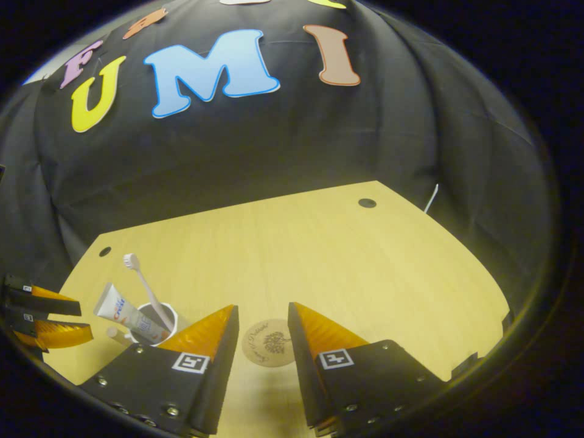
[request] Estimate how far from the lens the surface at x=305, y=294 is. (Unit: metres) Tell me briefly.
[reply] 0.318 m, roughly.
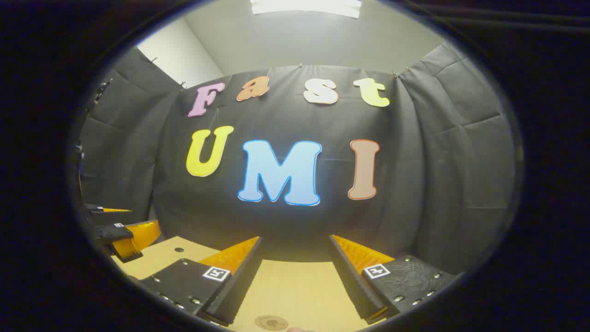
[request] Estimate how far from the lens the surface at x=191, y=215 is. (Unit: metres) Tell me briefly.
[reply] 0.679 m, roughly.
